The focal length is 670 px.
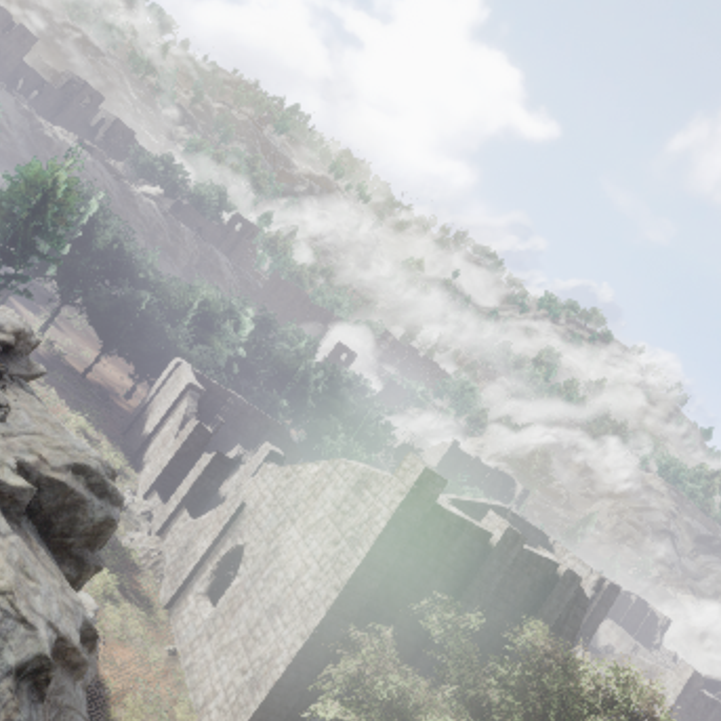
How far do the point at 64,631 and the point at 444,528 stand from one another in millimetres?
18741

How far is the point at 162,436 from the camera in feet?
146

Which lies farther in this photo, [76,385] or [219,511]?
[76,385]

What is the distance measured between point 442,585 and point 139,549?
53.8 feet

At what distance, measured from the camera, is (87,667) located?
8.80m

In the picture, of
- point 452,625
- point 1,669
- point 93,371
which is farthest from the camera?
point 93,371

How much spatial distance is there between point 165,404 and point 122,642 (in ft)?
68.4

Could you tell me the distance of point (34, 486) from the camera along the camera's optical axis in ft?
34.2

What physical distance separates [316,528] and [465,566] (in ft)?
19.8

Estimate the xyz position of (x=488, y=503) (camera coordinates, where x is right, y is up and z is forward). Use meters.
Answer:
(7.51, -8.15, 38.97)

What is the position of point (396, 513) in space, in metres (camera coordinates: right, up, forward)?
(1.34, -5.34, 24.01)

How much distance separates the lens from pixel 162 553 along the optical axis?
35.3 meters

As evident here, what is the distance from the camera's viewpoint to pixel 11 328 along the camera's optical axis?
1328cm

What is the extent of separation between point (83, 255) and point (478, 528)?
41205mm

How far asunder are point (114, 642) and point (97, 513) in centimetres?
1805

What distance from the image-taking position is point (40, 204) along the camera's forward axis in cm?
3673

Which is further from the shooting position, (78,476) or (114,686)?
(114,686)

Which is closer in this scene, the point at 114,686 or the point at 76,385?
the point at 114,686

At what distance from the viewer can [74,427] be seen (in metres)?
42.1

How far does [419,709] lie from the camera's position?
13.5 m

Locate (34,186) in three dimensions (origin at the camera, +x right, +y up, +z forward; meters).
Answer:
(-17.47, 9.51, 36.87)

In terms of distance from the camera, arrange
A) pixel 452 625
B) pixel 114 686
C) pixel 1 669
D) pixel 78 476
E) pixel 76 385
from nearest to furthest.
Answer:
pixel 1 669, pixel 78 476, pixel 452 625, pixel 114 686, pixel 76 385

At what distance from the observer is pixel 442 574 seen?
26183mm
